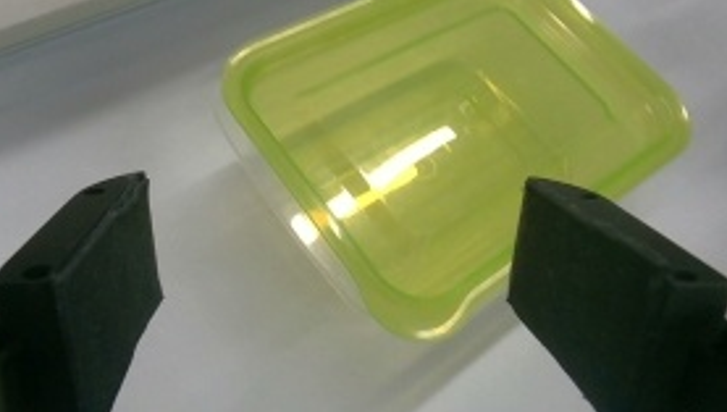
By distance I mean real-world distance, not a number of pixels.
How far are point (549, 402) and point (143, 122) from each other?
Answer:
7.3 in
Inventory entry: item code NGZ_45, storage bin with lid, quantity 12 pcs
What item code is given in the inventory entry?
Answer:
NGZ_45
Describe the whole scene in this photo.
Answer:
A clear plastic container with a see-through yellow-green lid rests on a plain pale surface. Bright light reflects off the lid. Two dark gripper fingers reach in from the lower left and lower right.
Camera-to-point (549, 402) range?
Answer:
8.3 in
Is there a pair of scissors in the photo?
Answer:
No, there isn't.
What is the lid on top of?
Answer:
The lid is on top of a clear plastic container.
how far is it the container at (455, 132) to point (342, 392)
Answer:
4.8 in
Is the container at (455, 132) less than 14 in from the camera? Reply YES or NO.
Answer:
YES
